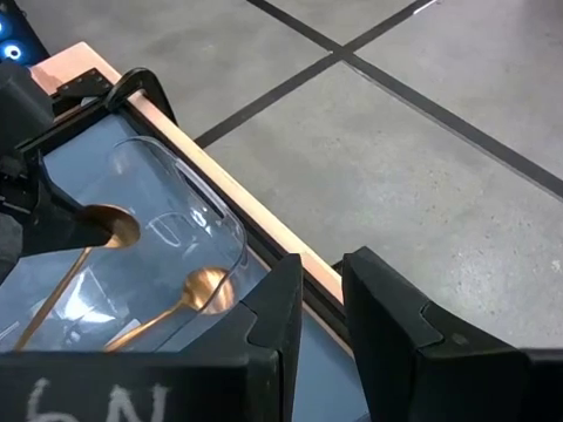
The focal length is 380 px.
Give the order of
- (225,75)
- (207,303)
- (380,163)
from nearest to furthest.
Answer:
(207,303) < (380,163) < (225,75)

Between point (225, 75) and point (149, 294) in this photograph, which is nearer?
point (149, 294)

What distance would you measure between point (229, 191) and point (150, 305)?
5.56 inches

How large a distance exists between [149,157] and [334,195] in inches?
39.32

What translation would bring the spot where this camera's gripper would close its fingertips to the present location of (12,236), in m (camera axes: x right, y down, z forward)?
(-0.162, -0.004, 0.104)

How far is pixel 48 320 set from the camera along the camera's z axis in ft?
1.22

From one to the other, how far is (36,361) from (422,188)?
1453 millimetres

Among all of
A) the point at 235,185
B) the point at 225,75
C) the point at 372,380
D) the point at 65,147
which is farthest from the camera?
the point at 225,75

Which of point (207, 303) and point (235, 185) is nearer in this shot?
point (207, 303)

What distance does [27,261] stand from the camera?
0.41 metres

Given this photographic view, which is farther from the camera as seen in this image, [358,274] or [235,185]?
[235,185]

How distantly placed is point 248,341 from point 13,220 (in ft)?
0.72

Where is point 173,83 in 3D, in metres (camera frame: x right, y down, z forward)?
(-0.510, -0.601, 1.809)

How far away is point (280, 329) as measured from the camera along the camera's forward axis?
6.4cm

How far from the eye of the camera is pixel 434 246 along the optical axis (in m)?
1.26

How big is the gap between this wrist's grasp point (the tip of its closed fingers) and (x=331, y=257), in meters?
1.18

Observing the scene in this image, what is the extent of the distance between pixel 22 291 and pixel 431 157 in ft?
4.52

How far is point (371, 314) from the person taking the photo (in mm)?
81

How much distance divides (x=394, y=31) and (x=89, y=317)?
1948 mm

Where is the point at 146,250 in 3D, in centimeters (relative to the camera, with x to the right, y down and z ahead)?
(-14.0, 4.1, 40.0)

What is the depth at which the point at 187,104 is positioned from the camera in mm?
1722

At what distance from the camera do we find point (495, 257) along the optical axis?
3.994 feet

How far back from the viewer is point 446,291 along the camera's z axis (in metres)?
1.18

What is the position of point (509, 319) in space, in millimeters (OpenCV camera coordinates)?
(681, 323, 1111)

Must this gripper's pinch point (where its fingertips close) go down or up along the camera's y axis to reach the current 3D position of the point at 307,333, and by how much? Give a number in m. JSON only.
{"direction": "down", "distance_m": 0.093}

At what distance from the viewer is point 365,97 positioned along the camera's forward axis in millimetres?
1641

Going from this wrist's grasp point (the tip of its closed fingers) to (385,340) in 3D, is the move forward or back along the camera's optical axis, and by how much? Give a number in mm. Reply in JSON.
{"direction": "back", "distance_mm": 34}
